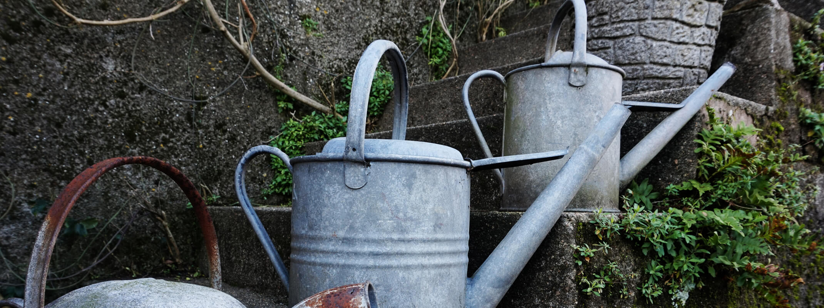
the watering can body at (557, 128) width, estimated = 7.6 inches
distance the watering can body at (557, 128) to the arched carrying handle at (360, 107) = 15.5 inches
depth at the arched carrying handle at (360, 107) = 27.5 inches
